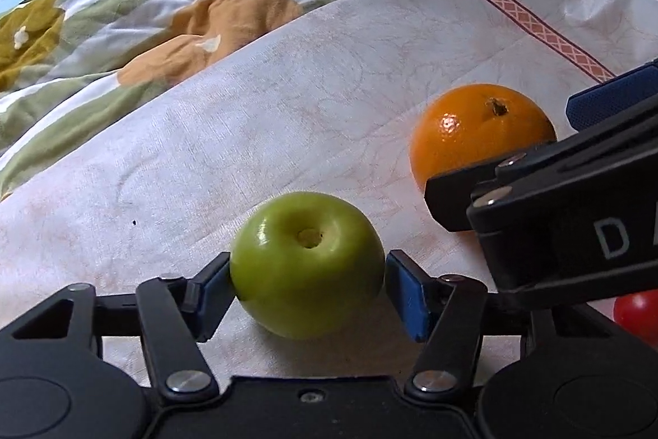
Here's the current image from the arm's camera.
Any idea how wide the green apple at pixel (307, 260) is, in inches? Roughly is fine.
2
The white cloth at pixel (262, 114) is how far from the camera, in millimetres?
229
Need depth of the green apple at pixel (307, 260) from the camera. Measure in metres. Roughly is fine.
0.12
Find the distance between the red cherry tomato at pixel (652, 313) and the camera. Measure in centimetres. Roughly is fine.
11
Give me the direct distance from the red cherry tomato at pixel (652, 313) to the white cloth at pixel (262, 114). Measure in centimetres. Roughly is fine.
21
